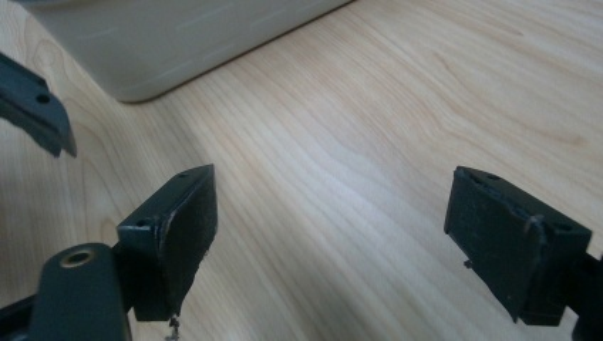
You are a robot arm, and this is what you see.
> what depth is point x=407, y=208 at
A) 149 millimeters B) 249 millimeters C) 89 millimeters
A)
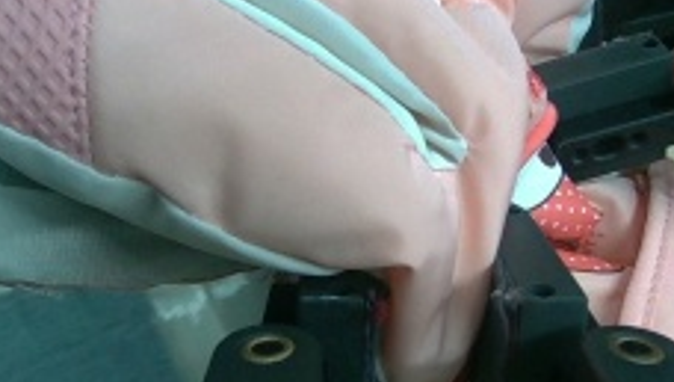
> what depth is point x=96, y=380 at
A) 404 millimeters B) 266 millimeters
B)
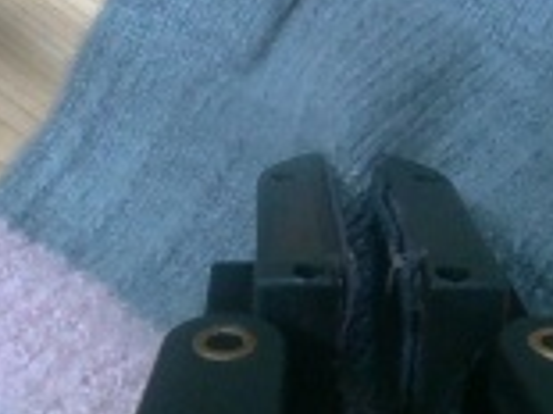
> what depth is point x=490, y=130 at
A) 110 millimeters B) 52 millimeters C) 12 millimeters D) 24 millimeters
A)
